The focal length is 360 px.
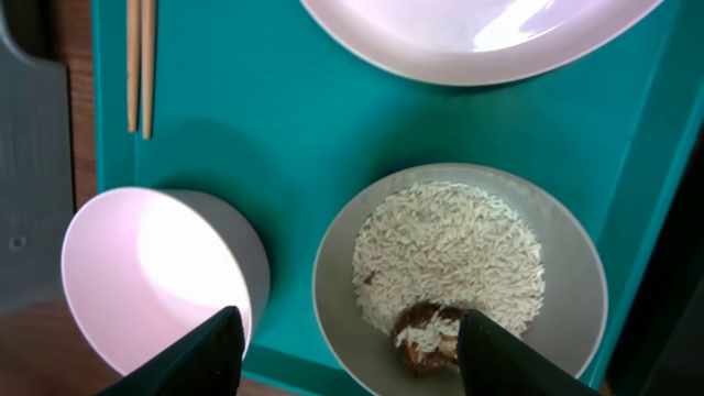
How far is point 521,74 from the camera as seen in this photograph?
0.497 feet

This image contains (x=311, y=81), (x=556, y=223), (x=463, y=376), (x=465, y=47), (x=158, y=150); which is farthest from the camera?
(x=158, y=150)

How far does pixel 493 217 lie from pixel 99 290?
0.752ft

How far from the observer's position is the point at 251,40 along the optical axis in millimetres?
196

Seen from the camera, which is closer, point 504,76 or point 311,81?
point 504,76

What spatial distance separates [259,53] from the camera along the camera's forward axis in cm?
19.6

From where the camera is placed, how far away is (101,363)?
0.285 meters

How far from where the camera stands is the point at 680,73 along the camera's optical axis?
5.88 inches

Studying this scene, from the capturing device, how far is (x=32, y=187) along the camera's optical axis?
22.6cm

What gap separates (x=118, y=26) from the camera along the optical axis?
207 millimetres

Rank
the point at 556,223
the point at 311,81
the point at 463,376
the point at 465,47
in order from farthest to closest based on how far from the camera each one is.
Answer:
the point at 311,81
the point at 465,47
the point at 556,223
the point at 463,376

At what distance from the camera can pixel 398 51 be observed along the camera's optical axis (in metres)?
0.169

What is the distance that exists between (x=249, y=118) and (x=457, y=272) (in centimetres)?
14.2

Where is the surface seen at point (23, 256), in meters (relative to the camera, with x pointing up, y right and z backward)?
(-0.039, -0.211, -0.229)

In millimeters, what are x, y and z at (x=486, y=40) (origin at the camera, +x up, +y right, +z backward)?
(72, 63, -163)

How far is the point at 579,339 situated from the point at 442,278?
2.44 inches

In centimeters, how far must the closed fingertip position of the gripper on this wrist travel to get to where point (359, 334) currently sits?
9.7

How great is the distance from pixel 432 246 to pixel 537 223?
0.163 feet

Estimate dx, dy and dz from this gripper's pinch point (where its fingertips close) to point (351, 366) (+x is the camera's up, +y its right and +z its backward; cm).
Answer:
(-4.7, 0.1, -7.5)

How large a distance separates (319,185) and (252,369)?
0.129 metres

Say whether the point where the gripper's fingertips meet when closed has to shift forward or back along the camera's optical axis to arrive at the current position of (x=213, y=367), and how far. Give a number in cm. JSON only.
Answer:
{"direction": "back", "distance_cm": 1.8}

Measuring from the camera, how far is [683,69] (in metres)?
0.148

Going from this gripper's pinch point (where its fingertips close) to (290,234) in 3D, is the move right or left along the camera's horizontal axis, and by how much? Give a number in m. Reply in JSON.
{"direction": "left", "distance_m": 0.035}

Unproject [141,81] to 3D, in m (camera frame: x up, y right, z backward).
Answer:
(0.070, -0.128, -0.218)

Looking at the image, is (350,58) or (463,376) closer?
(463,376)

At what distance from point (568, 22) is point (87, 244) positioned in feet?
0.882

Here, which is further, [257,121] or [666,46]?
[257,121]
